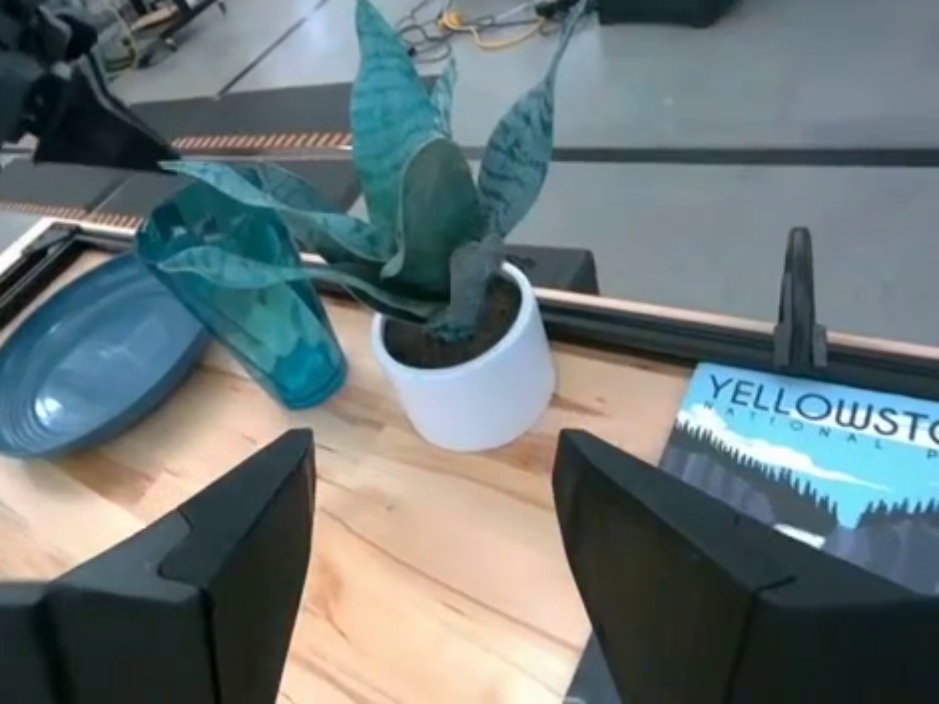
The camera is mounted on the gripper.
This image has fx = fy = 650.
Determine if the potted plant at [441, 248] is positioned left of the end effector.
nope
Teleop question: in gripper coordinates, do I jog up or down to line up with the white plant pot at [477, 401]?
down
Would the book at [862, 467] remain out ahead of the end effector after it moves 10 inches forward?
nope
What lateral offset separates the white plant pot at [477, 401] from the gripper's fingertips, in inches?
right by 1.8
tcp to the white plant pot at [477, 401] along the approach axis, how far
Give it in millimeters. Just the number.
237
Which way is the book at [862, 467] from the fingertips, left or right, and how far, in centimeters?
right by 22.2
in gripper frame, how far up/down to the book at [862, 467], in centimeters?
down by 10.4
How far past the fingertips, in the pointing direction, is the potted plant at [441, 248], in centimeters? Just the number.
18.5
